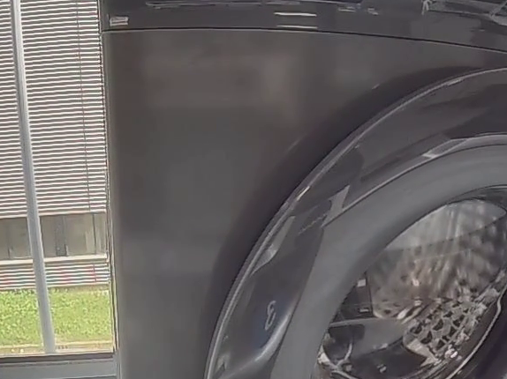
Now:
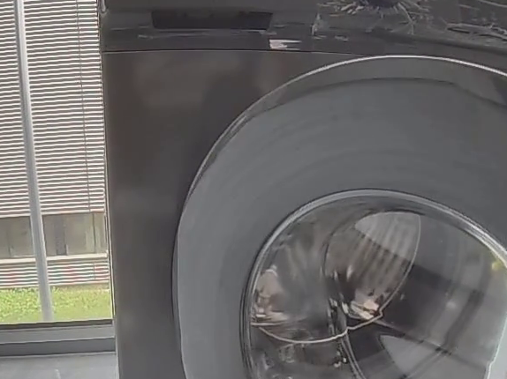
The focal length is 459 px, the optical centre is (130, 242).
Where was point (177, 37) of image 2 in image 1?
[224, 9]
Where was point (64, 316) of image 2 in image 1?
[62, 350]
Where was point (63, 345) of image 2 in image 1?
out of view
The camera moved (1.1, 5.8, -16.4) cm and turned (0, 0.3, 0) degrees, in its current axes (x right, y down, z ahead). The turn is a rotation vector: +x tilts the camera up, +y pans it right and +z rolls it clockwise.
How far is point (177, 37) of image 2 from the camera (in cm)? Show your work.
Same point in image 1: (224, 9)
Lens distortion: too large to triangulate
Depth by eye ≈ 41.9 cm
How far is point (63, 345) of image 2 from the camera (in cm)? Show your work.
Same point in image 1: out of view, so can't triangulate
Depth by eye ≈ 121.6 cm
